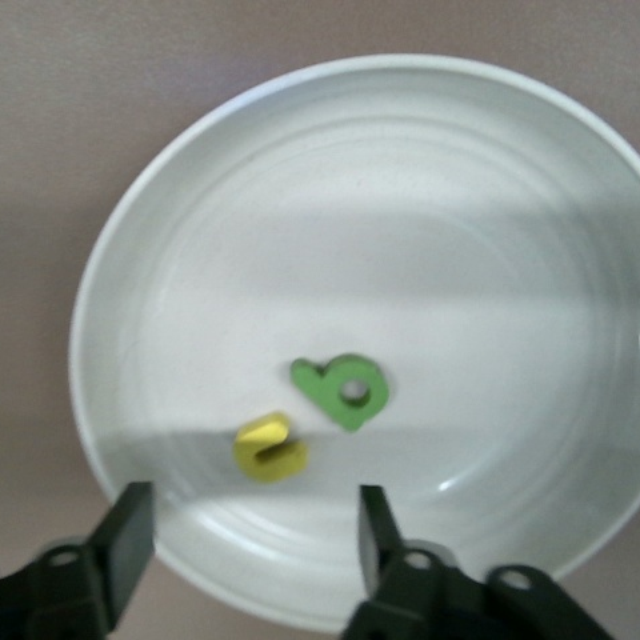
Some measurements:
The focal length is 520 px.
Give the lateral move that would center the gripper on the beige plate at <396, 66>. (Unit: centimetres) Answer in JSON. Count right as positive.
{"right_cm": 3.8}
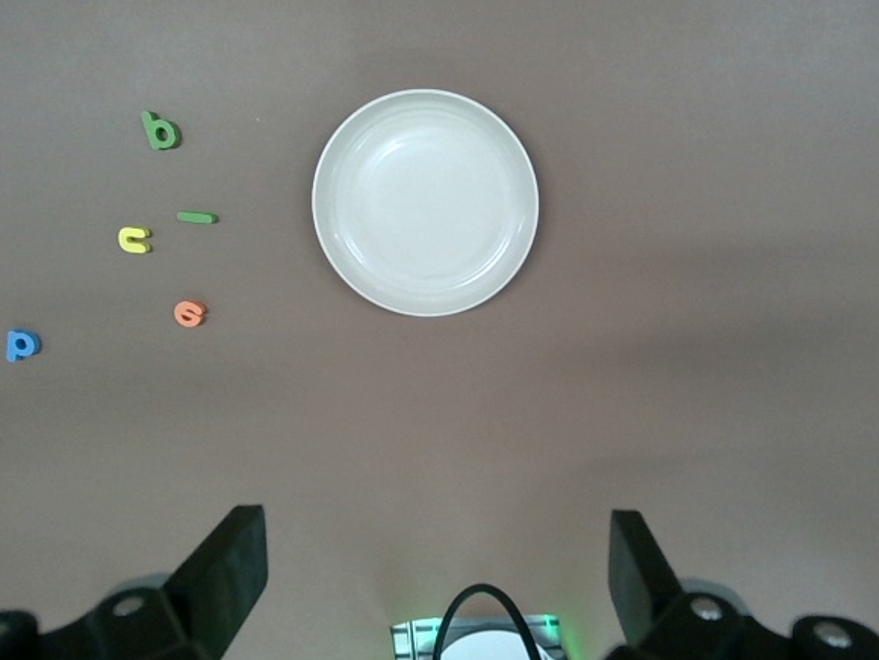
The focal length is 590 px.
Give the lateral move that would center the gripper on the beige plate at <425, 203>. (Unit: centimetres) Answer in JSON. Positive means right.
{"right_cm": -3.7}
